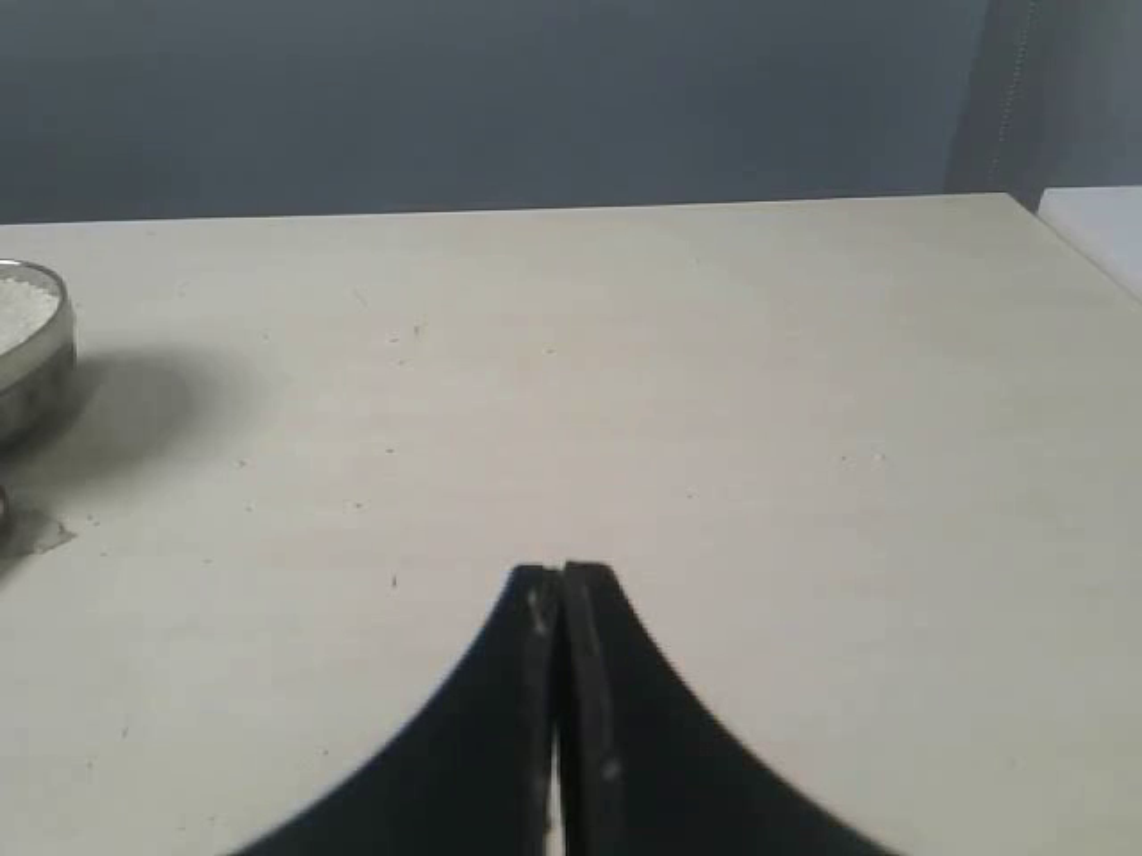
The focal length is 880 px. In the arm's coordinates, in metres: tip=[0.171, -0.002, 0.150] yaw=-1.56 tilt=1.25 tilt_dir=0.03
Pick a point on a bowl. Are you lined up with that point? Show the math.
Bowl: pixel (38, 375)
Going straight down, the gripper lands: below the image
Error right in the image: about -0.247 m
Error up in the image: about 0.253 m
Image right, in the arm's axes = (cos(yaw), sin(yaw)) = (cos(-1.56), sin(-1.56)) = (0.011, -1.000)
Image up, in the arm's axes = (-sin(yaw), cos(yaw)) = (1.000, 0.011)
Move = error right * image right + error up * image up = -0.247 * (0.011, -1.000) + 0.253 * (1.000, 0.011) = (0.250, 0.250) m
Goal = tip + move = (0.171, -0.002) + (0.250, 0.250) = (0.421, 0.248) m
Distance to move = sqrt(0.250^2 + 0.250^2) = 0.354 m
Lined up (within 0.02 m)? 0.354 >= 0.02, so no
